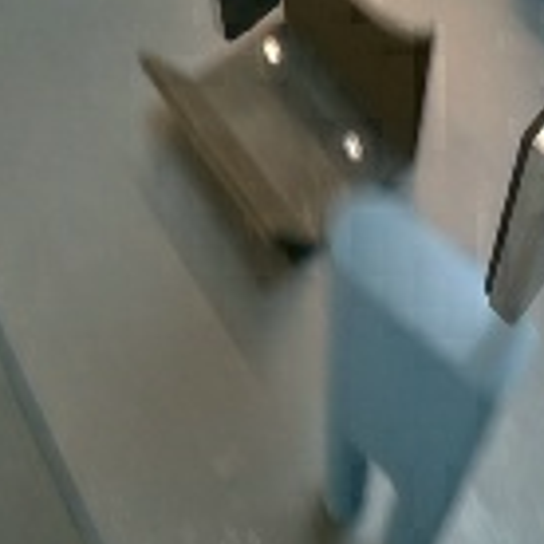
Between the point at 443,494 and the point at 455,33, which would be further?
the point at 455,33

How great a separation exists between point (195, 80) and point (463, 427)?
0.276 meters

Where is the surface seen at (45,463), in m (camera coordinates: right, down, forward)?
(-0.101, 0.064, 0.289)

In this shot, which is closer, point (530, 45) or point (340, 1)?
point (340, 1)

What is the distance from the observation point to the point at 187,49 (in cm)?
40.2

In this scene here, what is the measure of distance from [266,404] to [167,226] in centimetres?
9.7

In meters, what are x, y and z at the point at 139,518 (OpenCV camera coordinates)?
(-0.057, 0.081, 0.281)

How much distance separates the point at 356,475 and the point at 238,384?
0.280ft

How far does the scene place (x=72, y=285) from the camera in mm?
334

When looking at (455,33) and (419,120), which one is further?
(455,33)

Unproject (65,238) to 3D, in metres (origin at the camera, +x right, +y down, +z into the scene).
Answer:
(-0.111, -0.014, 0.346)

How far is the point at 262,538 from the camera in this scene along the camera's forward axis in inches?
10.77

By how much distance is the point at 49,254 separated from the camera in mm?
342

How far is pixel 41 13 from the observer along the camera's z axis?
1.387ft

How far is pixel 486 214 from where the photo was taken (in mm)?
335

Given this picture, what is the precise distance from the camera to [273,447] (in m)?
0.290

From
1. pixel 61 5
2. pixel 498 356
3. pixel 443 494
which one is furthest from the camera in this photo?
pixel 61 5

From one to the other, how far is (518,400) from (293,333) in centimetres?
11.3

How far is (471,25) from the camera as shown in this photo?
0.397 metres

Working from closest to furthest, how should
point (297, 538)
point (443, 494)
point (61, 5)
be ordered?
point (443, 494), point (297, 538), point (61, 5)

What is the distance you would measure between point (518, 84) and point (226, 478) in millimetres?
253

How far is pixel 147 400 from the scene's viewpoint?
304 millimetres

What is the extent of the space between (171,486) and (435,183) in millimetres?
187
